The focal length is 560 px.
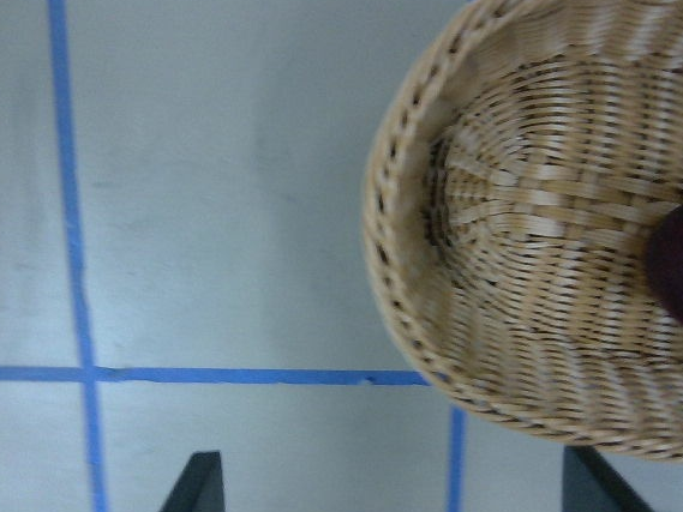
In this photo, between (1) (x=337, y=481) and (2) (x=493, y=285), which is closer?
(2) (x=493, y=285)

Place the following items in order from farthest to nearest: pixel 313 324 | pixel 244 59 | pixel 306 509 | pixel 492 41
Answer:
pixel 306 509, pixel 313 324, pixel 244 59, pixel 492 41

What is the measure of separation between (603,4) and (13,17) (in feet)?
1.050

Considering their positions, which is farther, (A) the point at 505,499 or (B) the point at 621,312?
(A) the point at 505,499

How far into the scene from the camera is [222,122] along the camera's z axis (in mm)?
333

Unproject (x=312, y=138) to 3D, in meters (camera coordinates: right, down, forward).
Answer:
(-0.017, -0.070, 0.334)

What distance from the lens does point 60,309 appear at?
0.354m

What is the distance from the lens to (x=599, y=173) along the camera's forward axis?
32.7 cm

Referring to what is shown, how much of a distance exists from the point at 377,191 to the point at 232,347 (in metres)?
0.159

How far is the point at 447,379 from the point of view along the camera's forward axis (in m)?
0.271

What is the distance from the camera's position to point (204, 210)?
34.2 centimetres

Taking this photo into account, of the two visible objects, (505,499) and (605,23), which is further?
(505,499)

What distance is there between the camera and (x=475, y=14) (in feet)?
0.794

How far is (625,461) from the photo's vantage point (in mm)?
369

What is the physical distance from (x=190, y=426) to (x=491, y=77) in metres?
0.284

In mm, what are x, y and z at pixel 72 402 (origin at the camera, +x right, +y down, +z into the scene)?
(-176, 96, 366)

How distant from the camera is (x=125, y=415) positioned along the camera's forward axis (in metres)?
0.367

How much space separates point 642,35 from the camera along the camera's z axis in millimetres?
297

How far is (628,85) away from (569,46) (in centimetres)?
4.9

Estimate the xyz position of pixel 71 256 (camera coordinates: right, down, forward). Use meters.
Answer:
(-0.167, 0.000, 0.348)

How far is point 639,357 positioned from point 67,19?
388 mm

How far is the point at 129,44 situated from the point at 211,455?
0.267 meters

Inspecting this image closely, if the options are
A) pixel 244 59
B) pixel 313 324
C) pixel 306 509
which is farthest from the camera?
pixel 306 509
